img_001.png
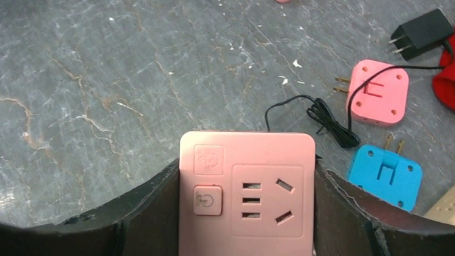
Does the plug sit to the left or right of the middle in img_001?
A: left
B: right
B

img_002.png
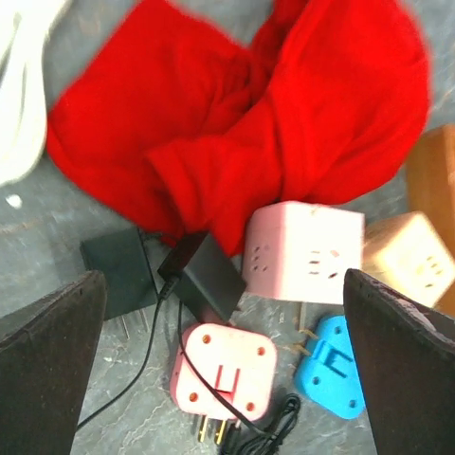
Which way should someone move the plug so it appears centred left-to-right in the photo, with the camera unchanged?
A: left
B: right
A

